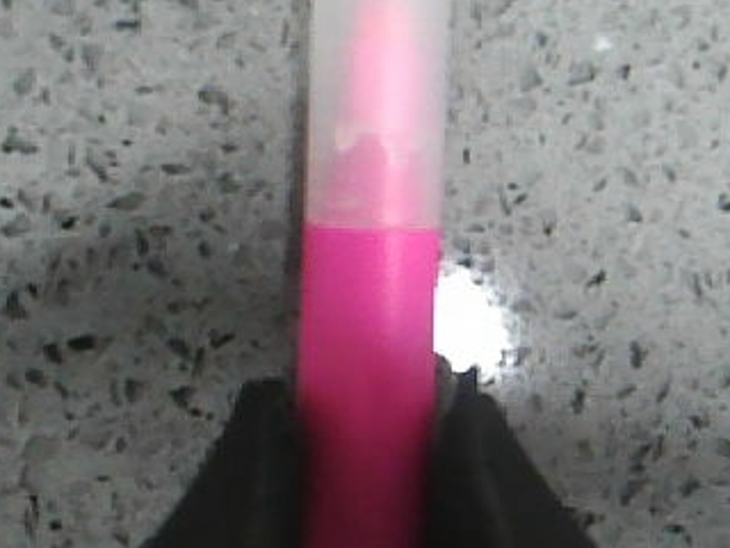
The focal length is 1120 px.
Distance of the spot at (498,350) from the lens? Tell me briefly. Roughly 13.2cm.
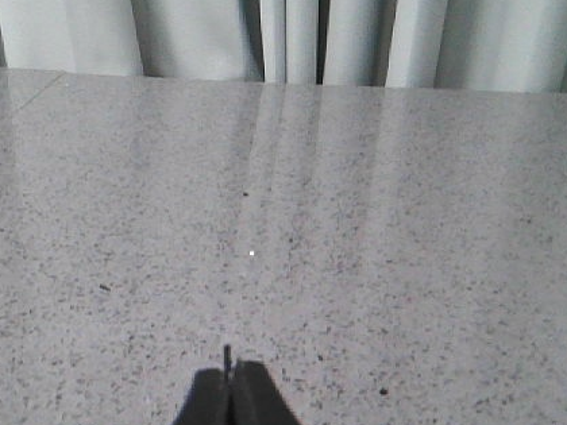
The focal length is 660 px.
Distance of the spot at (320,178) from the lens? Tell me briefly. Roughly 40.9cm.
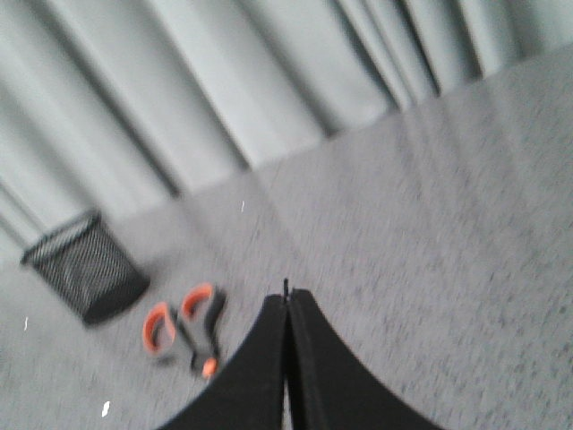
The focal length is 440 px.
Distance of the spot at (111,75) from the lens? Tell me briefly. Roughly 63.8cm.
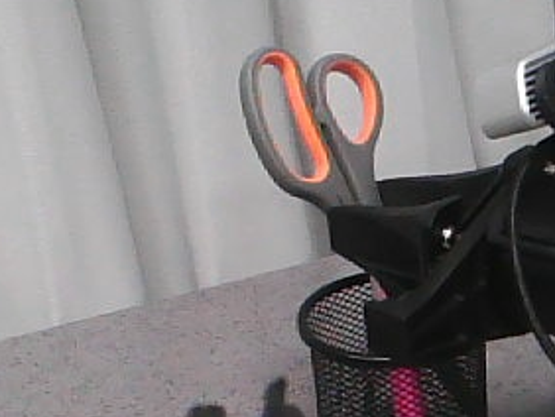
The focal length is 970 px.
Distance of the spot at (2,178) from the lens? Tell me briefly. Roughly 64.6cm.
